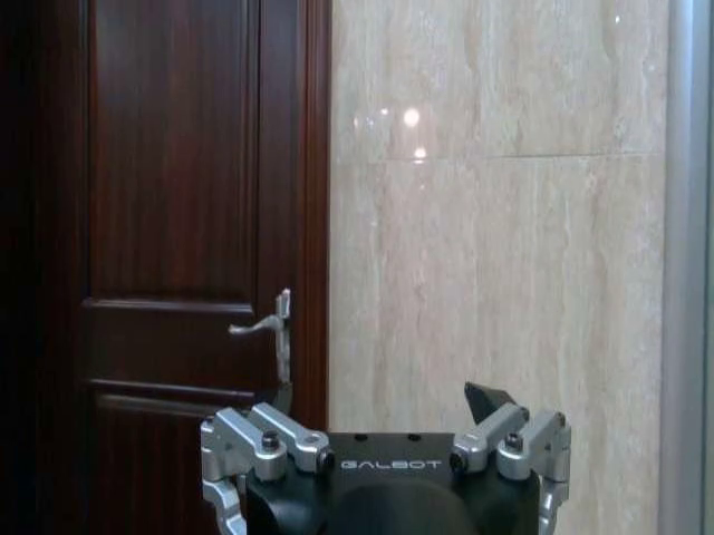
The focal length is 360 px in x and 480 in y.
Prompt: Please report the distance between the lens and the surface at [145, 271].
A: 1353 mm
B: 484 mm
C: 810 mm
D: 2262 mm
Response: C: 810 mm

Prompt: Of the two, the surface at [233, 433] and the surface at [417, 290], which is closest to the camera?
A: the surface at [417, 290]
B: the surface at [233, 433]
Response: B: the surface at [233, 433]

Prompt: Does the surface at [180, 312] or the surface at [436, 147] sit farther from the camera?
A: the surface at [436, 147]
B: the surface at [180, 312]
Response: B: the surface at [180, 312]

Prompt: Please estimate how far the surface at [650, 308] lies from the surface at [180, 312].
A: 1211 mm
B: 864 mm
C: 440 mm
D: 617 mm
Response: B: 864 mm

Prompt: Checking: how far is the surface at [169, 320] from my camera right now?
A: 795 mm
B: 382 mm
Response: A: 795 mm

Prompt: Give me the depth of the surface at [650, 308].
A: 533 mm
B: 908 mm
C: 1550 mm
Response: A: 533 mm

